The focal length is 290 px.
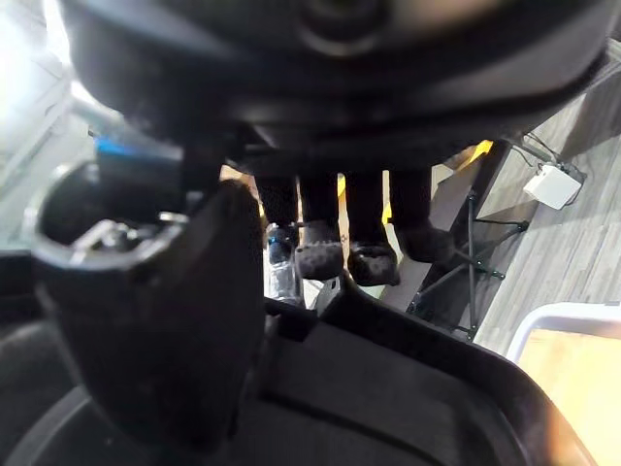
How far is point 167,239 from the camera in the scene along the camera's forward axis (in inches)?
1.76

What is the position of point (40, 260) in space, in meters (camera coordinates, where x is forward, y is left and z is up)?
(0.038, 0.037, -0.002)

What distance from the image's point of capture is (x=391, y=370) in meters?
0.100

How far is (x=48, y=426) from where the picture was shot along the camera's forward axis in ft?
0.206

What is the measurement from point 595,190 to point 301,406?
1684mm

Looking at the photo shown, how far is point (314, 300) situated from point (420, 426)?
52mm

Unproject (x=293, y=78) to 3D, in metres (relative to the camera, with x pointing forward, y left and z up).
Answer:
(0.045, 0.004, 0.026)

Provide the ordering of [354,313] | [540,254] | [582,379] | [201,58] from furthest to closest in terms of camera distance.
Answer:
[540,254], [582,379], [354,313], [201,58]

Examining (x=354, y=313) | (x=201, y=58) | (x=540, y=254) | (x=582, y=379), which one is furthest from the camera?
(x=540, y=254)

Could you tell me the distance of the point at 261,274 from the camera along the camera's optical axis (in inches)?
2.80

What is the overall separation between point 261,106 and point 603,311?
423mm

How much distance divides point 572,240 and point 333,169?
155.5 cm

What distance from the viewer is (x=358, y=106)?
5.0cm

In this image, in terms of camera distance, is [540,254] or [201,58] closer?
[201,58]

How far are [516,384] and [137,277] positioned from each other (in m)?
0.144

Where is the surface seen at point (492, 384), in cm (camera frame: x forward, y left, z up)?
(11.8, -7.0, -5.7)

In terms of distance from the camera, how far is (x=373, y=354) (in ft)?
0.327

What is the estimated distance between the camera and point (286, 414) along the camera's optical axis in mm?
78

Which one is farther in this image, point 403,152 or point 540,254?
point 540,254

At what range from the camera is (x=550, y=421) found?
0.399 feet

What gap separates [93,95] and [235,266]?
3.6 cm

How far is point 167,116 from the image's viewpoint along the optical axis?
0.045 metres

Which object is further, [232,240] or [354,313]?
[354,313]
